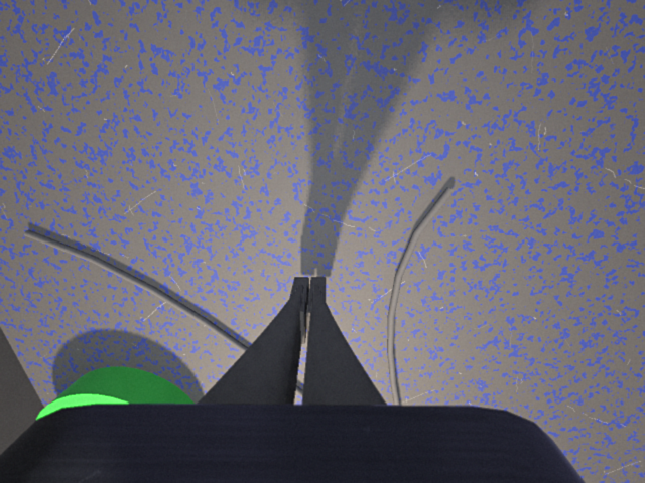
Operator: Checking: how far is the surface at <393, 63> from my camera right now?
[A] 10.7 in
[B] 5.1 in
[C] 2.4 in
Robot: B
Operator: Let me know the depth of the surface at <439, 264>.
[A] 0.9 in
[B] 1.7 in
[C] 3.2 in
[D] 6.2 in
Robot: D
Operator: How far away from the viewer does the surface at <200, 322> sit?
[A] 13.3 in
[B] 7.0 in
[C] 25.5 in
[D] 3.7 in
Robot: B
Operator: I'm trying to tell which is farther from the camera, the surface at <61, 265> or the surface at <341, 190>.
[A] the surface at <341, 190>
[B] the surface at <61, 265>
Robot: B
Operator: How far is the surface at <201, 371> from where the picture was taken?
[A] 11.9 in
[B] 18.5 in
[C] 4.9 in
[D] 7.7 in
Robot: D
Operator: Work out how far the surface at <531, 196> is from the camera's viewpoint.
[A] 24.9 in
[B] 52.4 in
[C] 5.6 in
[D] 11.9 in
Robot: C
